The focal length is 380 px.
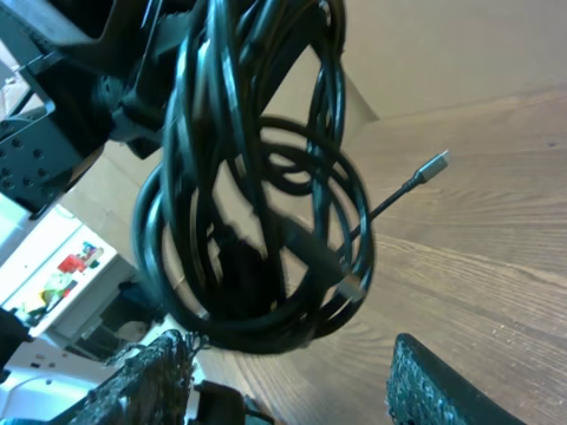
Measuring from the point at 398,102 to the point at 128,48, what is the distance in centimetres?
91.3

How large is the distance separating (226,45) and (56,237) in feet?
12.718

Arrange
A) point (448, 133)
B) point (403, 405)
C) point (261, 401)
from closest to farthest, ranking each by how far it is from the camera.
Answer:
1. point (403, 405)
2. point (261, 401)
3. point (448, 133)

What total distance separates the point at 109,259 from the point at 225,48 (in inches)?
144.06

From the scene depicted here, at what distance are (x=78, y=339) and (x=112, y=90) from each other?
3.812 meters

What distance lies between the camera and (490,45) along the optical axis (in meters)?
0.690

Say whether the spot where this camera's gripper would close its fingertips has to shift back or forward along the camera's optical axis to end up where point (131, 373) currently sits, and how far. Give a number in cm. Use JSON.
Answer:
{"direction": "back", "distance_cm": 2.5}

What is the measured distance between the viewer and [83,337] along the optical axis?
3435 millimetres

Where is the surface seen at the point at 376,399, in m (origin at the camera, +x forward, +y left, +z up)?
(0.483, -0.118, -0.239)

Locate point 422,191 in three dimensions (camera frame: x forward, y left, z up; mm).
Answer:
(720, -265, 39)

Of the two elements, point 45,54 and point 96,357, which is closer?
point 45,54

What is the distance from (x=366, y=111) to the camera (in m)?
1.137

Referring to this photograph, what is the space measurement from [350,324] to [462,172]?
33.5cm

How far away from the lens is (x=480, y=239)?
1.787ft

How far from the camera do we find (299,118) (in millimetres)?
1068

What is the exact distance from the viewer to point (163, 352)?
0.260ft

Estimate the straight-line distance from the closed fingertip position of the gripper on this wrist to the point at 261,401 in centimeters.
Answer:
60.2

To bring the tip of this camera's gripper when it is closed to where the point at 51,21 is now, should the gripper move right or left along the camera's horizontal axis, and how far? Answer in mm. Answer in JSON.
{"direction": "left", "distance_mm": 103}

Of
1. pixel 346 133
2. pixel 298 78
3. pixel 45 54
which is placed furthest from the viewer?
pixel 346 133

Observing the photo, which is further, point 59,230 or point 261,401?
point 59,230

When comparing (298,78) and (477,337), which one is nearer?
(477,337)

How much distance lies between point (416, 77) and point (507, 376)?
2.284ft

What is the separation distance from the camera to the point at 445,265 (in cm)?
55.8

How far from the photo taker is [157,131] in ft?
0.639

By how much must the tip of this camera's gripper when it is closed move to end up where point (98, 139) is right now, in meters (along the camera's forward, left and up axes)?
(0.179, 0.134, 0.086)

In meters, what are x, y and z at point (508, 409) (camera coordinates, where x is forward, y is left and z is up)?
(0.372, -0.224, -0.196)

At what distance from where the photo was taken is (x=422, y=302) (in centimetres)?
53.9
